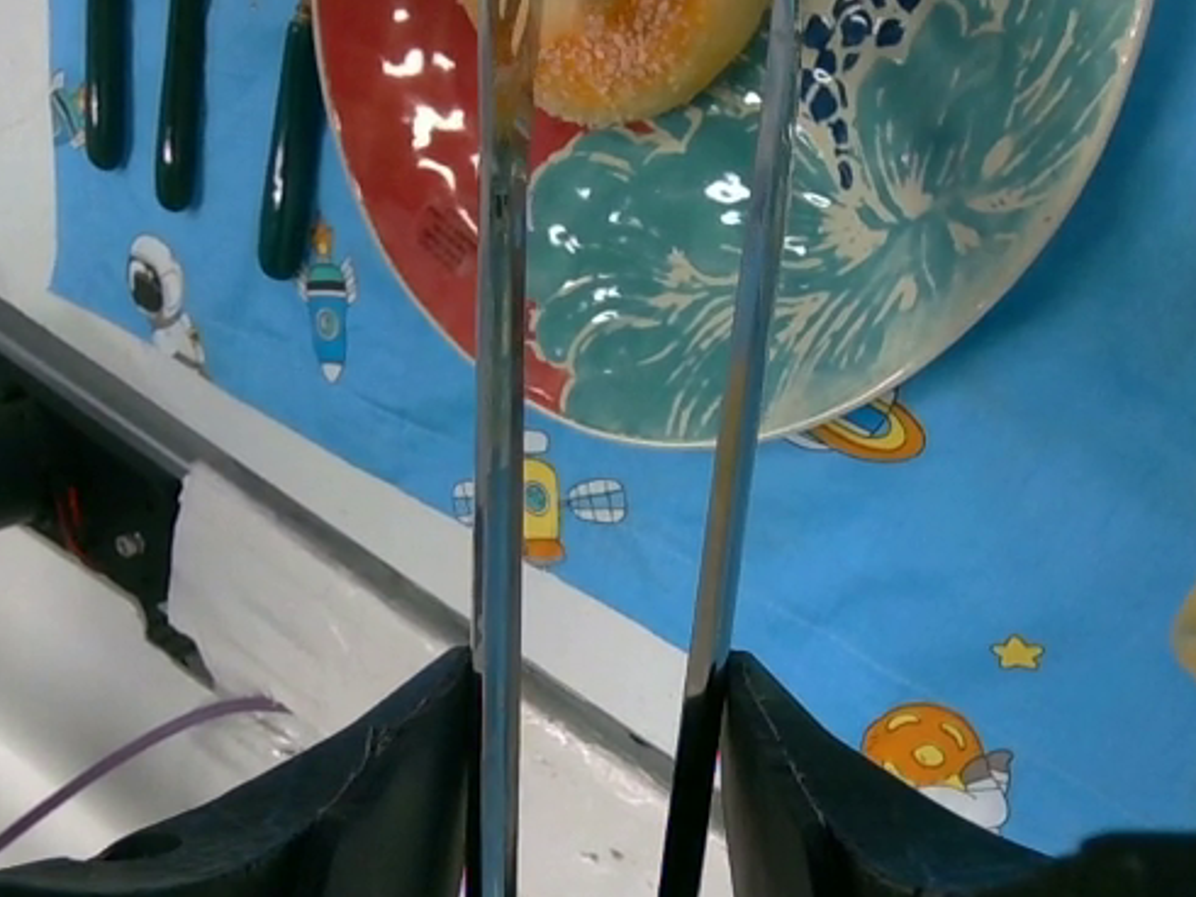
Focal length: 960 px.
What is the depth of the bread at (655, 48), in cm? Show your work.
Real size: about 4.7 cm
Edge pixels: (539, 48), (741, 48)
Size in pixels = 741 - 539 = 202 px
Depth = focal length * real size / size in pixels = 960 * 4.7 / 202 = 22.3 cm
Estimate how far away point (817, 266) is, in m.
0.235
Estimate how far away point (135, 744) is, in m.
0.532
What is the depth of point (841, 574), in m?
0.273
